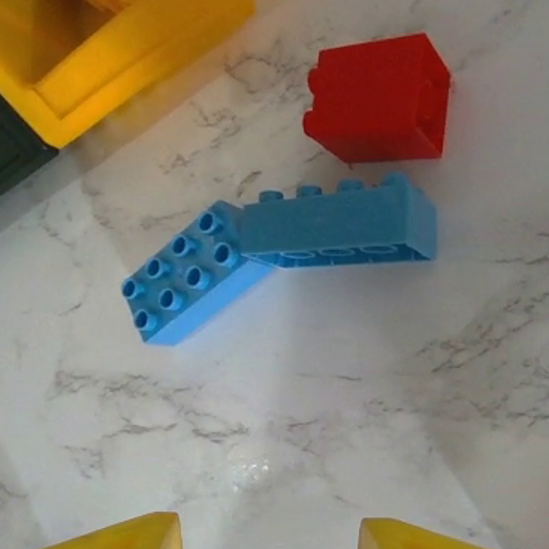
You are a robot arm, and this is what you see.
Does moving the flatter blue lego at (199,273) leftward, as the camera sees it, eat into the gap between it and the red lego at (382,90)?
No

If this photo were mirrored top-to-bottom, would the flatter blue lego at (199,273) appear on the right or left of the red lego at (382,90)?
Left

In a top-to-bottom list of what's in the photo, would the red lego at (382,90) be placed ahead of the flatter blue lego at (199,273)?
Yes

